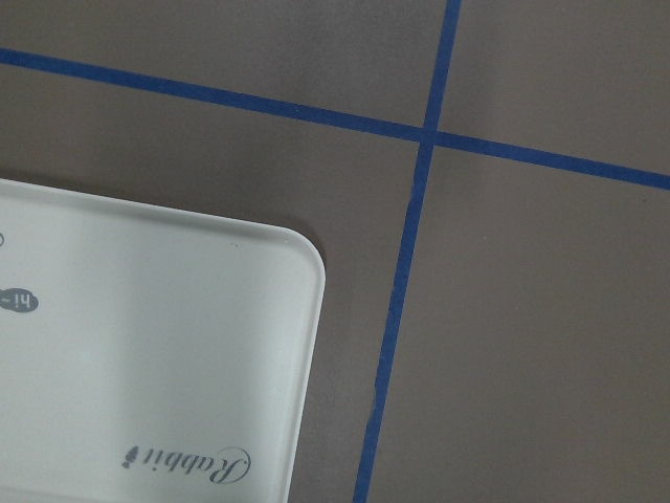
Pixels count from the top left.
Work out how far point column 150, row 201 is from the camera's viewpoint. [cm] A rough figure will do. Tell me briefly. I'd estimate 33 centimeters.
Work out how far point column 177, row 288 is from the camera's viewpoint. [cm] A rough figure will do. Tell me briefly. I'd estimate 33 centimeters.
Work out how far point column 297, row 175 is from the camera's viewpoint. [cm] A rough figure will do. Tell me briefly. I'd estimate 34 centimeters.
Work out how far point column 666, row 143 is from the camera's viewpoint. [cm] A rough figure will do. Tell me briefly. I'd estimate 35 centimeters.
